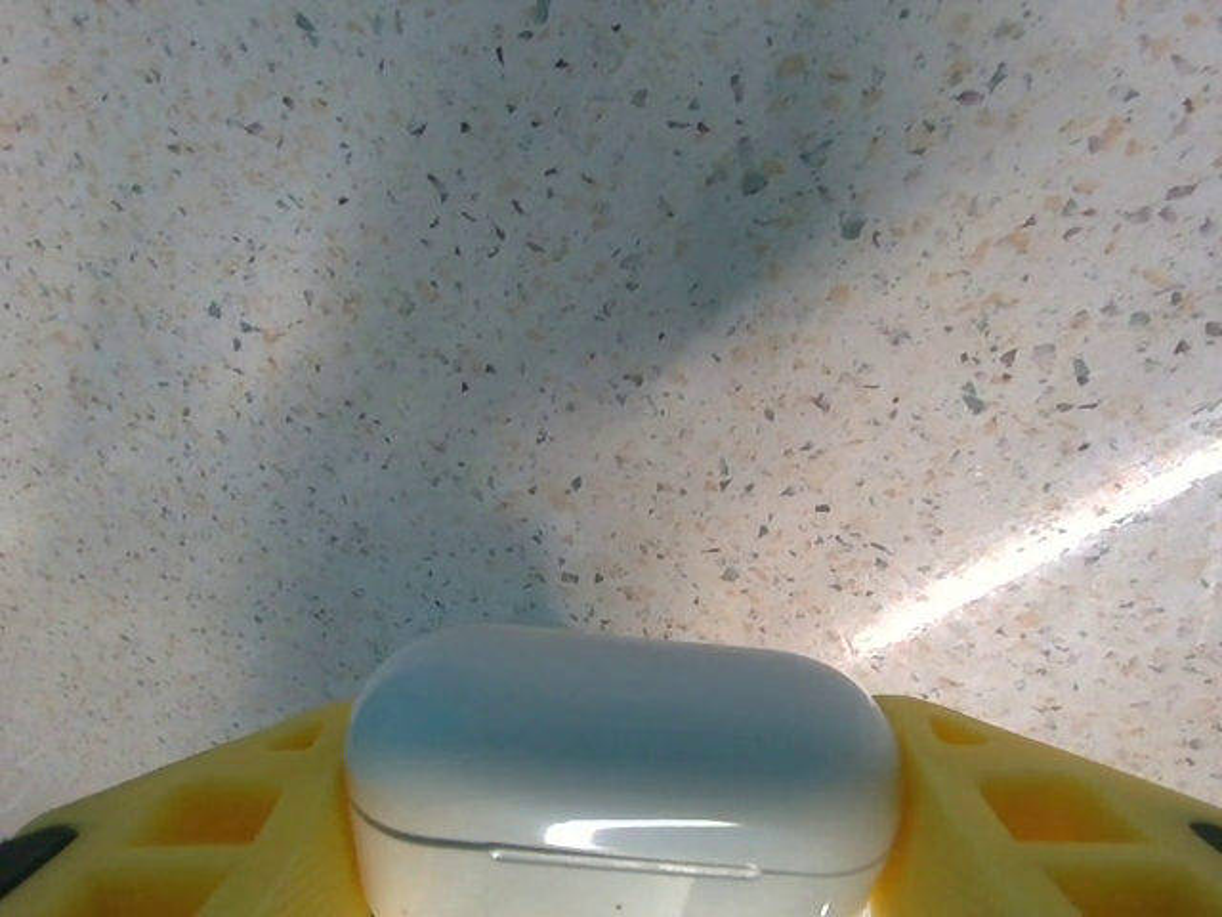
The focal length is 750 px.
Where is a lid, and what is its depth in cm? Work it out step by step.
Position in the image: (503, 736)
Edge pixels: (615, 855), (635, 640)
Apparent size = √((635 − 615)² + (855 − 640)²) = 216 px
Real size ≈ 2.1 cm
Depth = focal length × real size ÷ apparent size = 750 × 2.1 ÷ 216 = 7.3 cm
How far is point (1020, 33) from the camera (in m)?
0.099
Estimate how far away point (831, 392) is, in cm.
13.5
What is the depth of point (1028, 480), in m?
0.131
